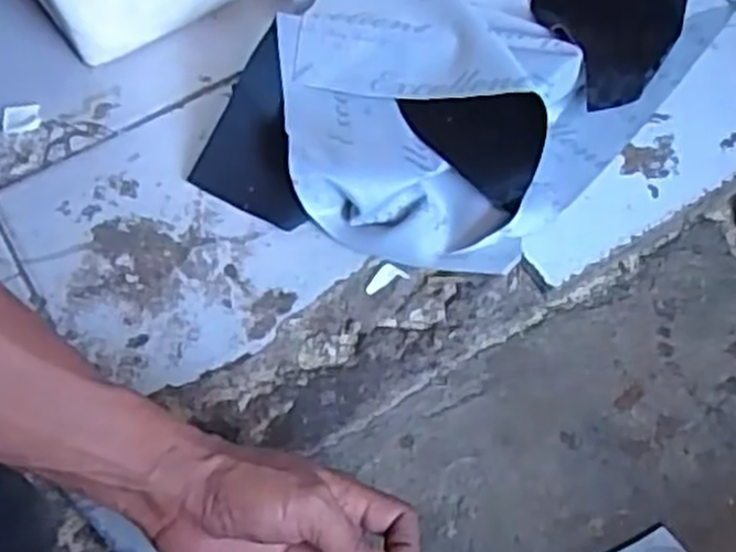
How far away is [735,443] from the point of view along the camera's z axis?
21.30 inches

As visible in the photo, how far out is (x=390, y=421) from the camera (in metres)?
0.574

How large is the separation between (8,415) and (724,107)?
53.9cm

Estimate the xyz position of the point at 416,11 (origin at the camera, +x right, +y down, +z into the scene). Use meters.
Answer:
(0.037, -0.199, 0.651)

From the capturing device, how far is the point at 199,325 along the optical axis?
1.981ft

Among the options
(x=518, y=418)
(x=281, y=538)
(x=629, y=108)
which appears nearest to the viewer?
(x=281, y=538)

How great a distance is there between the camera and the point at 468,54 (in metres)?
0.626

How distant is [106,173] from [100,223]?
0.042m

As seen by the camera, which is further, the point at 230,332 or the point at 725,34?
the point at 725,34

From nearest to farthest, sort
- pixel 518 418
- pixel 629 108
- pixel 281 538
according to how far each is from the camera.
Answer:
pixel 281 538 → pixel 518 418 → pixel 629 108

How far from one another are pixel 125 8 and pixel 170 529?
0.399m

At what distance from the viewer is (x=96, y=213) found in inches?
25.53

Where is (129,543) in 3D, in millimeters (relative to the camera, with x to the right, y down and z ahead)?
(-134, 152, 514)

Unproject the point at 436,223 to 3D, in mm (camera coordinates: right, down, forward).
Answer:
(49, -37, 616)

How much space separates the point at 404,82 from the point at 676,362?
275 millimetres

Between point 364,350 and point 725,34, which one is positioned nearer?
point 364,350

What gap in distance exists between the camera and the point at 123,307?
611 mm

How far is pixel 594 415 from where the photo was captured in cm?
56.0

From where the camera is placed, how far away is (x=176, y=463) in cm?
44.2

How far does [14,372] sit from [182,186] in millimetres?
264

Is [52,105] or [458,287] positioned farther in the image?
[52,105]

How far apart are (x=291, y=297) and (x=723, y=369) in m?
0.297

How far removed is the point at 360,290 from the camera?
61.5 cm
